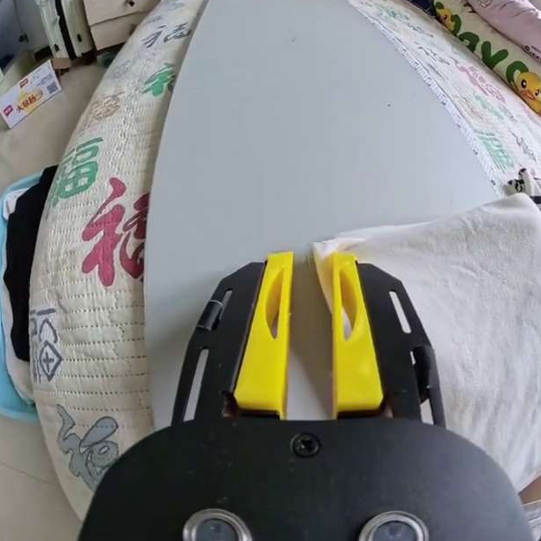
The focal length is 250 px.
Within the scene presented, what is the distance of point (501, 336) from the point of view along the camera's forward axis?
6.28 inches

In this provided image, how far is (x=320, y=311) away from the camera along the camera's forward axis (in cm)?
19.7

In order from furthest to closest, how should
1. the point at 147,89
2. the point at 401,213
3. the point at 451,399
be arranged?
the point at 147,89
the point at 401,213
the point at 451,399

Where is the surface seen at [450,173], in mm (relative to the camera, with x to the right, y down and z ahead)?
(246, -133, 265)

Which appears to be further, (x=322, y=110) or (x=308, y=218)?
(x=322, y=110)

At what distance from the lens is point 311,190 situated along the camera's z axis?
0.232 m

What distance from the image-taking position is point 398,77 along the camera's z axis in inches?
13.29

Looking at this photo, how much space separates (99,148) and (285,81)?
26.5 centimetres

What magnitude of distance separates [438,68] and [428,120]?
0.344 m

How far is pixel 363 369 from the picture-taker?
6.8 centimetres

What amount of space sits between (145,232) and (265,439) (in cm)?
21.8

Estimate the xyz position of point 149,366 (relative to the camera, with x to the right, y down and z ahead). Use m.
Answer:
(-0.094, 0.073, 0.174)

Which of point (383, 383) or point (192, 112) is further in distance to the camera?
point (192, 112)

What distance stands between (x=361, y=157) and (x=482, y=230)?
15.5 centimetres

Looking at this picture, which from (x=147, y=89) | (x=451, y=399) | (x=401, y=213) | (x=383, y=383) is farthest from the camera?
(x=147, y=89)

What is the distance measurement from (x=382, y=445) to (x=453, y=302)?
188 millimetres

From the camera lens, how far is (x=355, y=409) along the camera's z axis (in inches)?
2.35

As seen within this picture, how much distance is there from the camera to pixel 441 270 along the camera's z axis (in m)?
0.183

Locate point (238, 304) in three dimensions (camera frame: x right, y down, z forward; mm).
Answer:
(-12, 13, 95)

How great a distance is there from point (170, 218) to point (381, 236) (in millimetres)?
189

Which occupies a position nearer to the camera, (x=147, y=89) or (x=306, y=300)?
(x=306, y=300)

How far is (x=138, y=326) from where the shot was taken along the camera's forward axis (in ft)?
0.643

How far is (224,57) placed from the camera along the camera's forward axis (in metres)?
0.300
